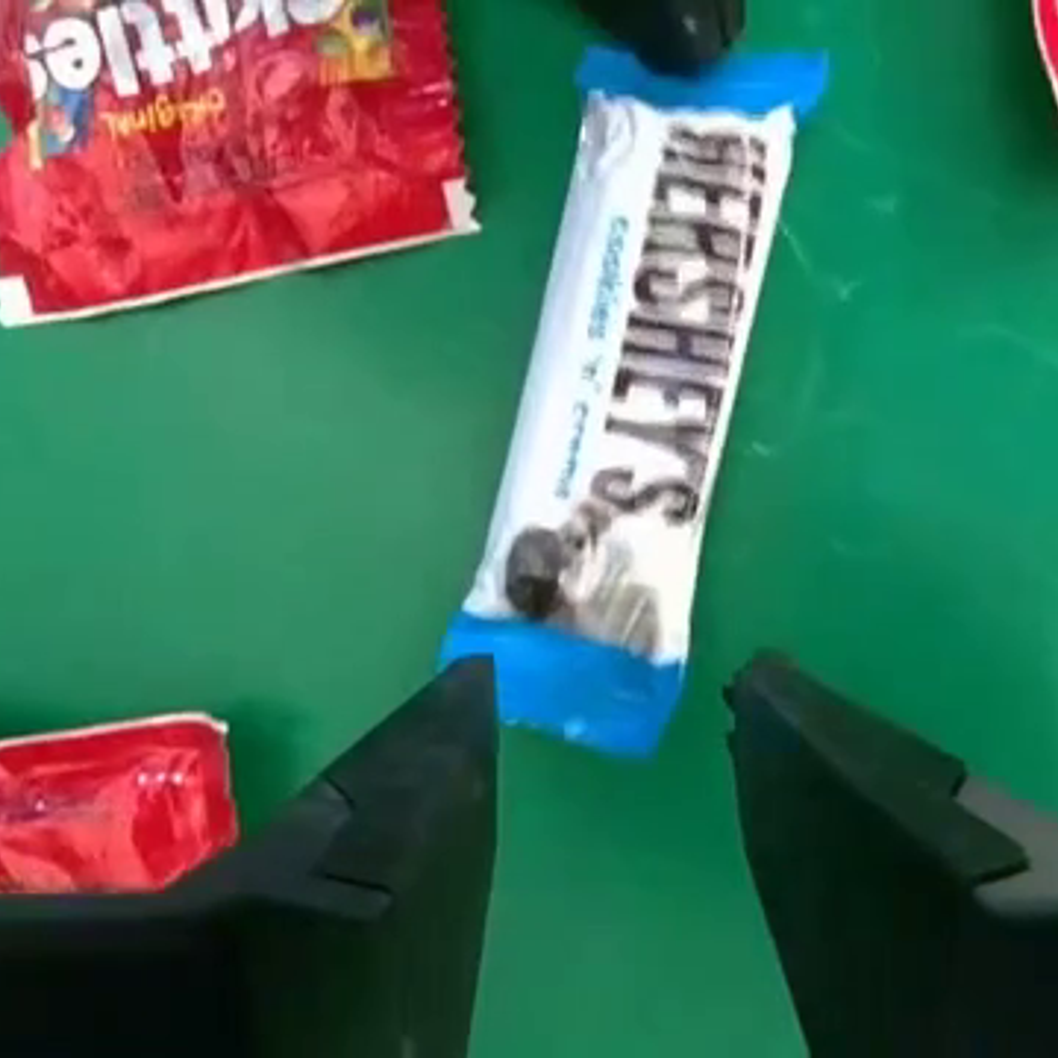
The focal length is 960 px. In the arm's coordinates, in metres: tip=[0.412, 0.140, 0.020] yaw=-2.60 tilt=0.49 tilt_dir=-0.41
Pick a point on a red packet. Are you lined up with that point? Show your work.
Red packet: at (89, 809)
Spot straight below the gripper: (651, 673)
Error right in the picture: about -0.083 m
Error up in the picture: about -0.023 m
Picture right, in the arm's axes = (cos(yaw), sin(yaw)) = (cos(-2.60), sin(-2.60)) = (-0.857, -0.516)
Picture up, in the arm's axes = (-sin(yaw), cos(yaw)) = (0.516, -0.857)
Move = error right * picture right + error up * picture up = -0.083 * (-0.857, -0.516) + (-0.023) * (0.516, -0.857) = (0.059, 0.063) m
New position = tip + move = (0.412, 0.140) + (0.059, 0.063) = (0.471, 0.203) m
Distance to move = sqrt(0.059^2 + 0.063^2) = 0.086 m
Lined up (within 0.02 m)? 0.086 >= 0.02, so no
